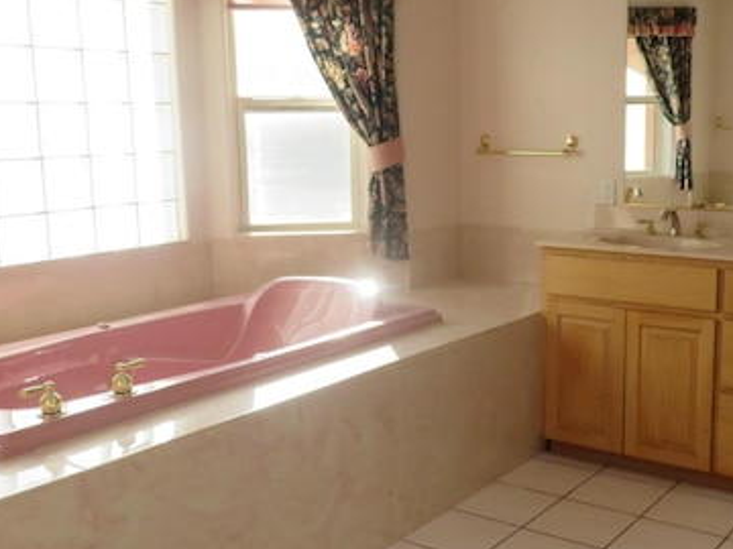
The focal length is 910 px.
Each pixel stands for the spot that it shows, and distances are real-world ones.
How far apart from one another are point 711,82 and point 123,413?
97.7 inches

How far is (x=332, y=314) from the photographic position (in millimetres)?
3565

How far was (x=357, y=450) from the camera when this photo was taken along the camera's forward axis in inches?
110

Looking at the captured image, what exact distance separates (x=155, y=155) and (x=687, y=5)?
7.36 feet

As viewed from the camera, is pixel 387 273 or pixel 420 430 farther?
pixel 387 273

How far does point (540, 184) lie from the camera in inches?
159

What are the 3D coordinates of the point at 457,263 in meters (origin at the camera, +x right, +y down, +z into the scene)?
(0.44, -0.05, 4.34)

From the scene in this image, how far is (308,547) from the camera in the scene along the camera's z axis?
103 inches

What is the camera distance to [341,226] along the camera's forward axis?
13.3 feet

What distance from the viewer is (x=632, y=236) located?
3.59m

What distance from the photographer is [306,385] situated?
8.84 ft

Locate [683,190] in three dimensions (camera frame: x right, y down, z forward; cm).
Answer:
(128, -34, 357)

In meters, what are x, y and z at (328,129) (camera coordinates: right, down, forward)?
(-0.16, -0.64, 4.01)

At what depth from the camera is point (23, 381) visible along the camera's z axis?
3045 mm

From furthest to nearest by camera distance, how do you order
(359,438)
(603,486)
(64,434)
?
(603,486) → (359,438) → (64,434)

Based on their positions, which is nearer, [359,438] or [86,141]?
[359,438]

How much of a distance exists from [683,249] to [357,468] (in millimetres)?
1565

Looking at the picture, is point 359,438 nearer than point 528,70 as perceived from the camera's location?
Yes

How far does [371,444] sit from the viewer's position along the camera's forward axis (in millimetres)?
2841

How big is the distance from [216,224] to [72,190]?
0.63 m

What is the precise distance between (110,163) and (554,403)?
2010mm

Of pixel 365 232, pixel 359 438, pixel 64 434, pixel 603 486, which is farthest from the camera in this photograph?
pixel 365 232

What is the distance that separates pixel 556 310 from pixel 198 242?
154 centimetres
